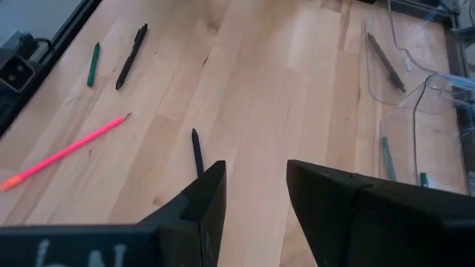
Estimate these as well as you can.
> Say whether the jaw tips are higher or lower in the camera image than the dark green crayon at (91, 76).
lower
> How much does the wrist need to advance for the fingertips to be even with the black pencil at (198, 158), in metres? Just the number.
0.226
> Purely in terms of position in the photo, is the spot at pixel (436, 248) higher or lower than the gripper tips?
lower
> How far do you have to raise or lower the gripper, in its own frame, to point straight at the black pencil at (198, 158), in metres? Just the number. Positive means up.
-0.106
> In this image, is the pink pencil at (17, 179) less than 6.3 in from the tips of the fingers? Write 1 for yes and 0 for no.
0
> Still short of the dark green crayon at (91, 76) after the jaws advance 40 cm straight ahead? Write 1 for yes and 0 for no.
0
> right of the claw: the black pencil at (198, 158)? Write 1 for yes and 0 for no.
0
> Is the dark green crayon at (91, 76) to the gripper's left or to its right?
left
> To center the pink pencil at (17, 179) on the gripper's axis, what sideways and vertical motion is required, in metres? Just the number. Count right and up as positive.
-0.306, -0.114
